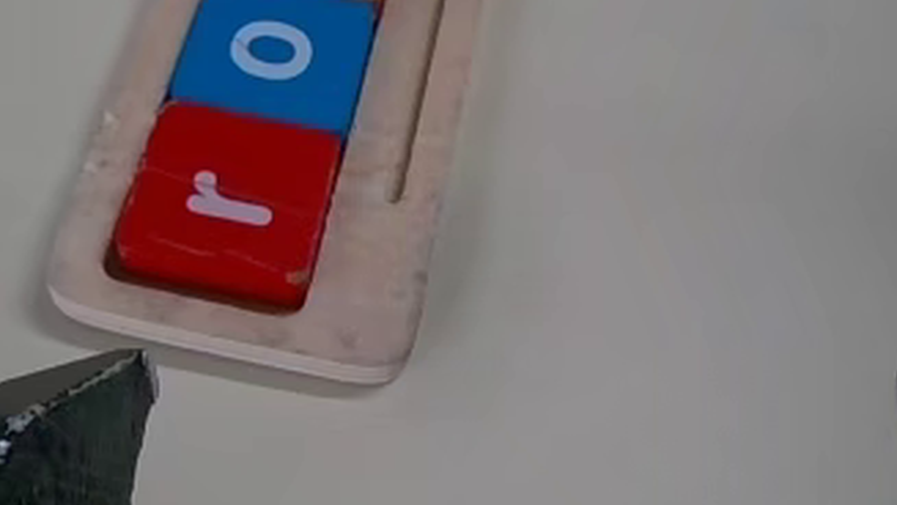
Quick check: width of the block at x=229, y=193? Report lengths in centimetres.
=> Looks like 3.1 cm.
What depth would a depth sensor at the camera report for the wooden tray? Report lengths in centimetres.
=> Close to 17.3 cm.
